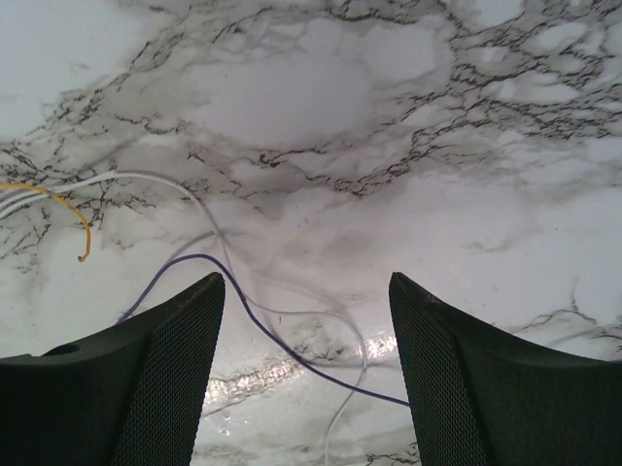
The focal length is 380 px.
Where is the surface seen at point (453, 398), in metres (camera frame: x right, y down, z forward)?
(0.031, 0.036, 0.083)

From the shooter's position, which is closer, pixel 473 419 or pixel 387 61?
pixel 473 419

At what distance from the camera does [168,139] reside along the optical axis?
0.176 m

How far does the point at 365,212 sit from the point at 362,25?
0.268 feet

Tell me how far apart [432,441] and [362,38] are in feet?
0.507

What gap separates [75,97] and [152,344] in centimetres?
14.6

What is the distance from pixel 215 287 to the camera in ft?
0.431

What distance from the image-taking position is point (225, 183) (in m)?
0.179

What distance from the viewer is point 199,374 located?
11.5cm

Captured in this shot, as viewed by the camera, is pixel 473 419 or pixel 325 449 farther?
pixel 325 449

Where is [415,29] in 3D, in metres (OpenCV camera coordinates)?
(0.044, -0.089, 0.163)

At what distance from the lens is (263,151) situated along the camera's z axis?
17.6cm

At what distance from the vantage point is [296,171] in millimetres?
177

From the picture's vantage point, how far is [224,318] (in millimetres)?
194

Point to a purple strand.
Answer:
(282,345)

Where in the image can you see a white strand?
(362,351)

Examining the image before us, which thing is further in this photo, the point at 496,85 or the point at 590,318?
the point at 590,318

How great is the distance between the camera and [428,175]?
177mm

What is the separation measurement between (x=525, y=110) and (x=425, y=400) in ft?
0.450
